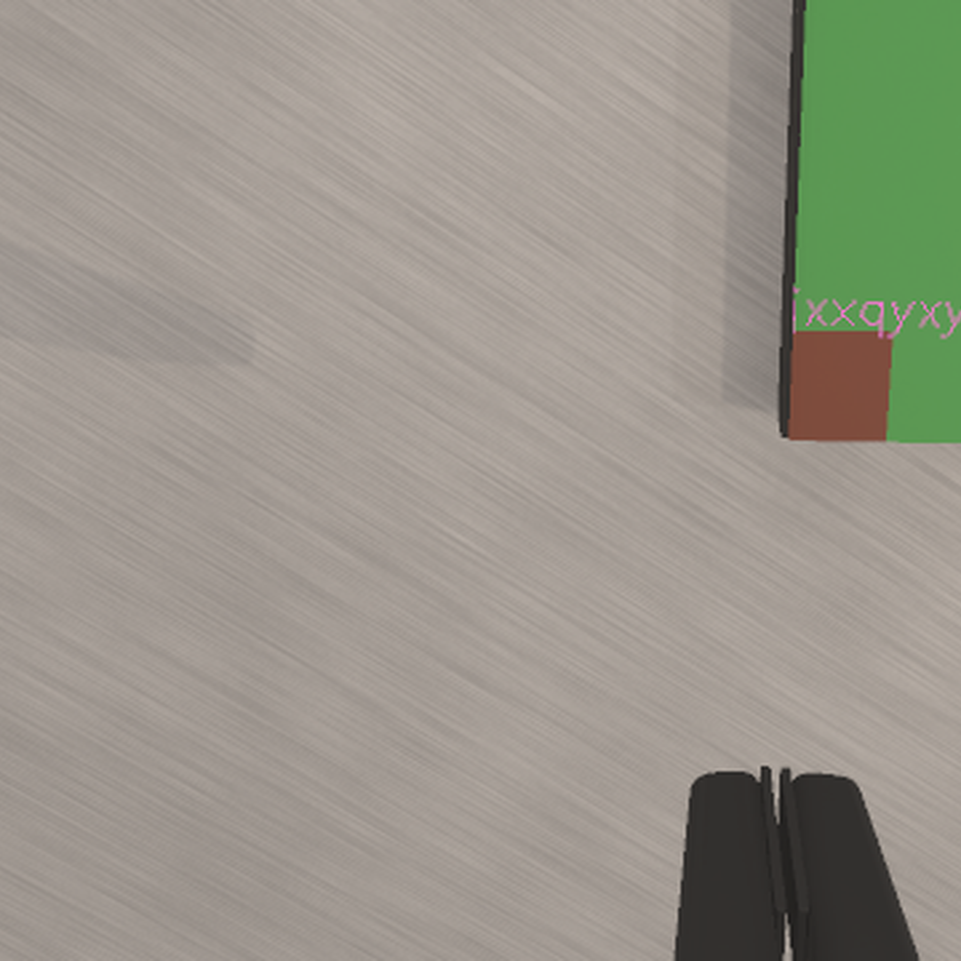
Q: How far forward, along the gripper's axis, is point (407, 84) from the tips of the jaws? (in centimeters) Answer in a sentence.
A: The forward distance from the fingertips along the approach axis to point (407, 84) is 8.8 cm.
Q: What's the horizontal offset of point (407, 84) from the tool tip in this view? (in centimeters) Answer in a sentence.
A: Centering the tool tip on point (407, 84) calls for a sideways translation of 4.5 cm to the left.
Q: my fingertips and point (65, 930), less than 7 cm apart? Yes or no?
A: No.
